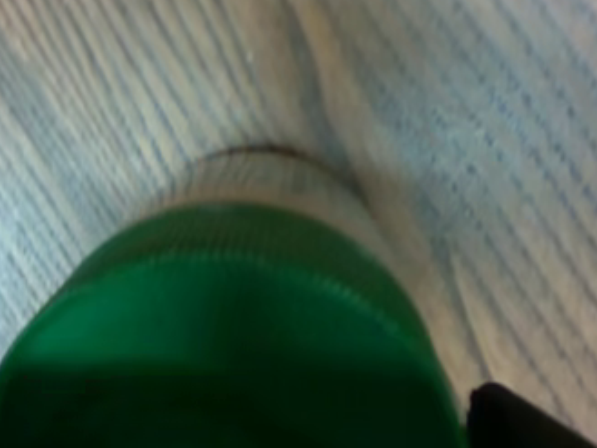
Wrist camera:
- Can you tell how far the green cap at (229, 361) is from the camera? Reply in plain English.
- The depth is 69mm.
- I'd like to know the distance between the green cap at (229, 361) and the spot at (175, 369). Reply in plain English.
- Best guess: 7mm.
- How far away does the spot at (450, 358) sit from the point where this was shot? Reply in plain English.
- It's roughly 165mm from the lens.
